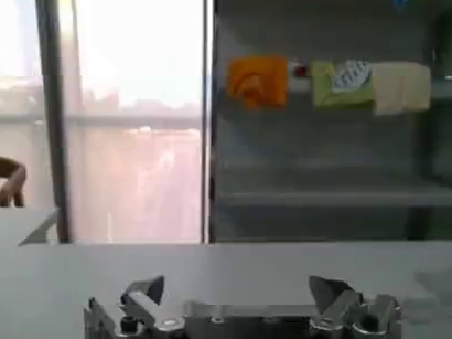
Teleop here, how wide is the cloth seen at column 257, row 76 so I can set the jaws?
0.178 metres.

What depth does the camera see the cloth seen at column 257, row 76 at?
1.072 metres.

